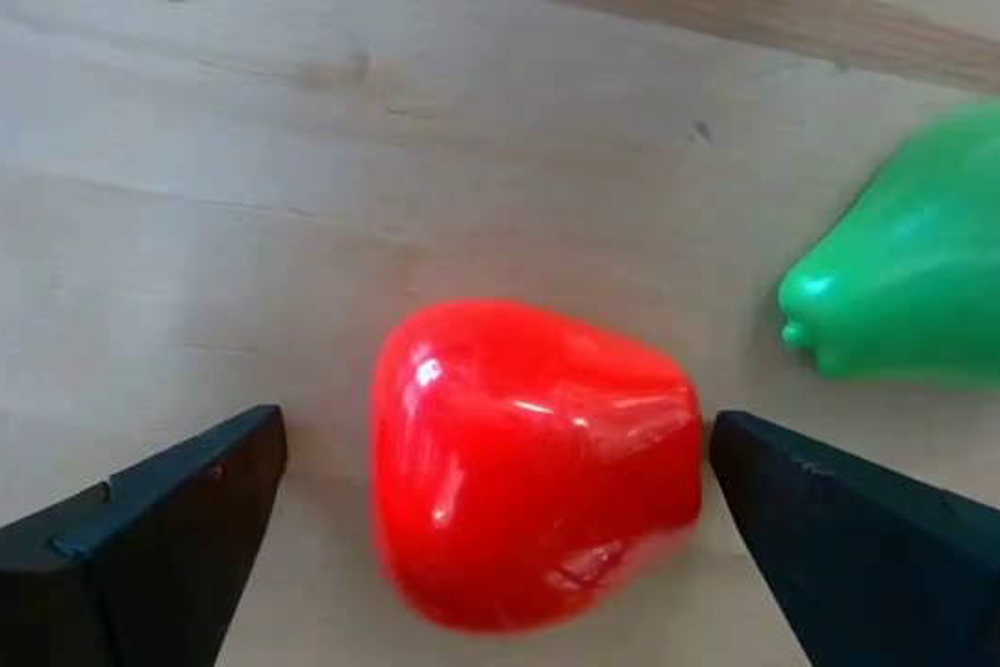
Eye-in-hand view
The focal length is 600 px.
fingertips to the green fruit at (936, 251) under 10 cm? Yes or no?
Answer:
yes
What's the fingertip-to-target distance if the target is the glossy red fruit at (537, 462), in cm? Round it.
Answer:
3 cm from the fingertips.
